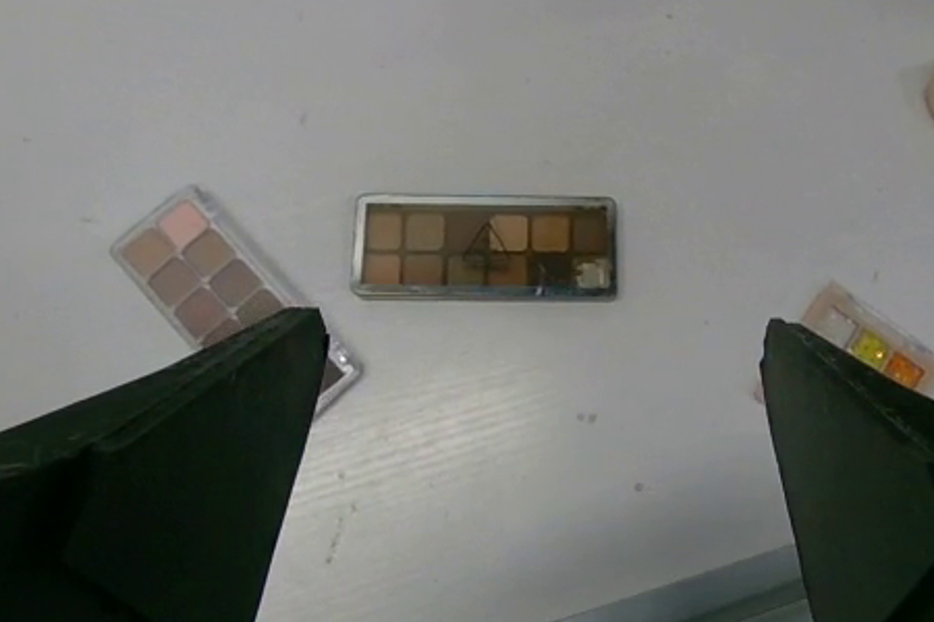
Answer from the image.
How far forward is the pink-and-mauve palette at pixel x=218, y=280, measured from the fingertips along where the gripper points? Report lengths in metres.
About 0.153 metres.
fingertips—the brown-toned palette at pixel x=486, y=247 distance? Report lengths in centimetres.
25.7 centimetres in a straight line.
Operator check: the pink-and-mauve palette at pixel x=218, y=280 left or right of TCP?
Left, judging by the image.
